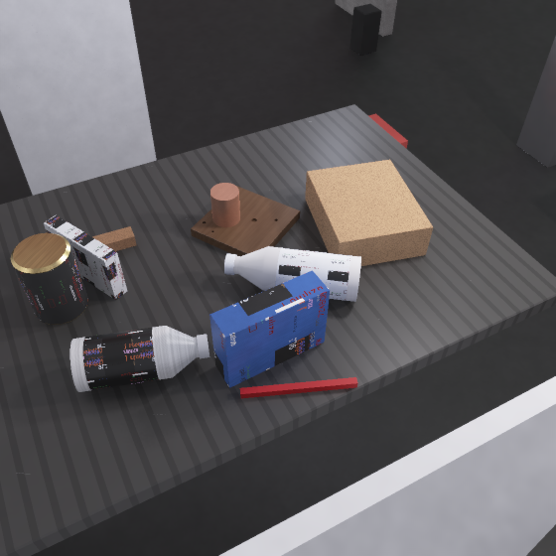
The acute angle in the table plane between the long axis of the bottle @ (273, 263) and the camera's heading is 82°.
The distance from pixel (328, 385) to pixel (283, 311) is 0.119 metres.
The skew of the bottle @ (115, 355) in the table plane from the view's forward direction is 78°.
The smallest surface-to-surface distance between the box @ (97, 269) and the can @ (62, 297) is 0.016 metres.
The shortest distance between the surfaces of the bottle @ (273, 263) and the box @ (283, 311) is 0.032 metres.
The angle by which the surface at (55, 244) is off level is 0°.
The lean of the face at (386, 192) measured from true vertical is 90°.
